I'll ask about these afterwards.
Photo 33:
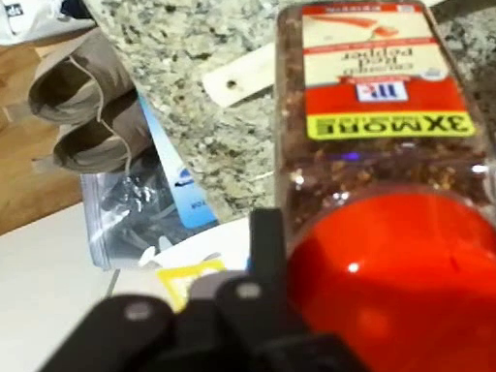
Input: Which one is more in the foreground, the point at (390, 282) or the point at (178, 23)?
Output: the point at (390, 282)
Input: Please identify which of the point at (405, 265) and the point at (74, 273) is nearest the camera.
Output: the point at (405, 265)
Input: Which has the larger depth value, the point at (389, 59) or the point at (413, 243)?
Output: the point at (389, 59)
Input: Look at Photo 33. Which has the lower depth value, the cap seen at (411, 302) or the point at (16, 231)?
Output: the cap seen at (411, 302)
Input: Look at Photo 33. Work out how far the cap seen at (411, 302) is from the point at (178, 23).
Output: 372 millimeters
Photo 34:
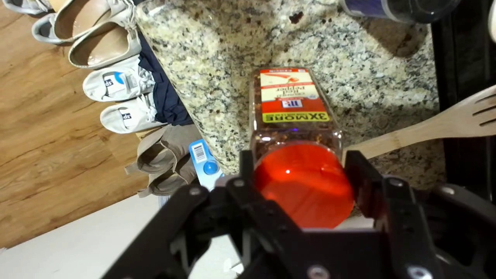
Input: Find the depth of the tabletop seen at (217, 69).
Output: 303 millimeters
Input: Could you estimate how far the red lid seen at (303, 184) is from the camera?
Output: 150 millimeters
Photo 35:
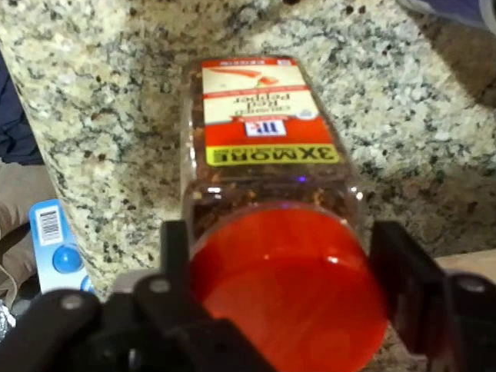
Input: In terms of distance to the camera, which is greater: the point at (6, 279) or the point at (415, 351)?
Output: the point at (6, 279)
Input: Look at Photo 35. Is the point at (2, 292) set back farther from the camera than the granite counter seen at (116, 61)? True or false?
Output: true
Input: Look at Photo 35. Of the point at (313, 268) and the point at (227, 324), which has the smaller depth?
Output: the point at (227, 324)
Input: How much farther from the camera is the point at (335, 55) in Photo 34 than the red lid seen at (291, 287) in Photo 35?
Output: 161 millimeters
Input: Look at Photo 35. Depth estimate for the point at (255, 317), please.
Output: 154 millimeters
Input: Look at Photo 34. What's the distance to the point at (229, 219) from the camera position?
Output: 118 millimeters
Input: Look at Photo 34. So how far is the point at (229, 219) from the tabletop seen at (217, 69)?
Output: 216 millimeters
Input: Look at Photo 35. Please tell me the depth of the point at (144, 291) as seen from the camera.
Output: 121 millimeters
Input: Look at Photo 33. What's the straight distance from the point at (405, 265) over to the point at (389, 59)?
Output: 81 millimeters
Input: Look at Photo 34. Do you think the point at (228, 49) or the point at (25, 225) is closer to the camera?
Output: the point at (228, 49)
